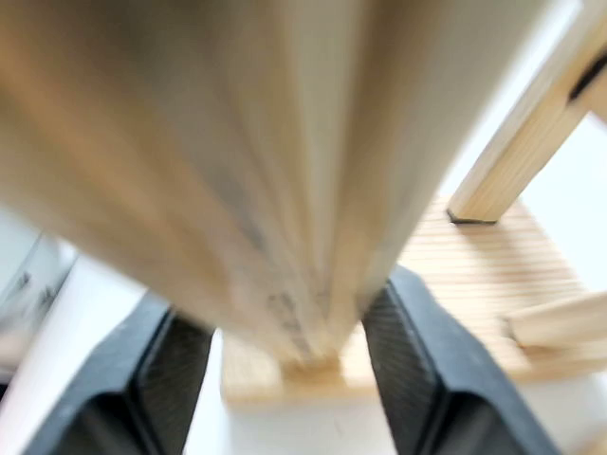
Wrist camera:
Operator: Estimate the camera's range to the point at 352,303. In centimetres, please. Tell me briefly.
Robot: Estimated at 7.2 cm.
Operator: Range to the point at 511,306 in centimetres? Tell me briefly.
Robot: About 17.1 cm from the camera.
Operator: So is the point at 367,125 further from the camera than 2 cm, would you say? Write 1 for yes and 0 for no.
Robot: 1
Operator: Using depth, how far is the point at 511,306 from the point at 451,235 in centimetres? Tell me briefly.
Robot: approx 5.7 cm
